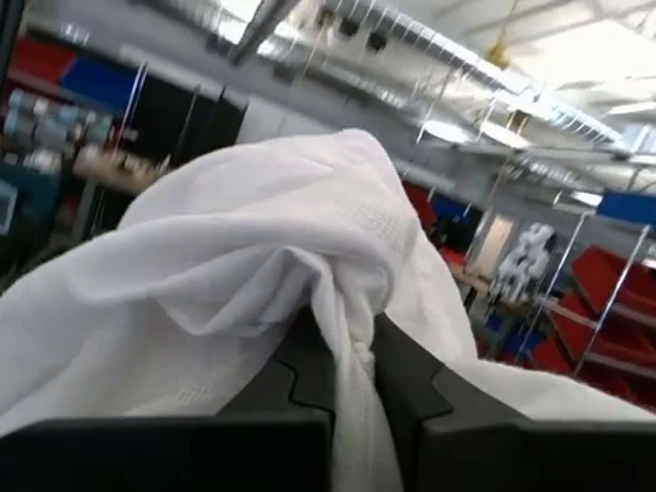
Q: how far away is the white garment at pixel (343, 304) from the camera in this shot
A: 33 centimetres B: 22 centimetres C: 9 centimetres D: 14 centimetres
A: C: 9 centimetres
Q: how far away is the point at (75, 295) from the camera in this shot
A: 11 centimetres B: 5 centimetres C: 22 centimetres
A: A: 11 centimetres
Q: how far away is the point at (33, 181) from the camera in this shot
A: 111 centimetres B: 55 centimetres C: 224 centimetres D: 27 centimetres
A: C: 224 centimetres
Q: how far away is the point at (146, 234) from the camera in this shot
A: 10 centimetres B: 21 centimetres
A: A: 10 centimetres
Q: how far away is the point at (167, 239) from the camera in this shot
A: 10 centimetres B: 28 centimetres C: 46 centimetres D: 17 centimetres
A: A: 10 centimetres
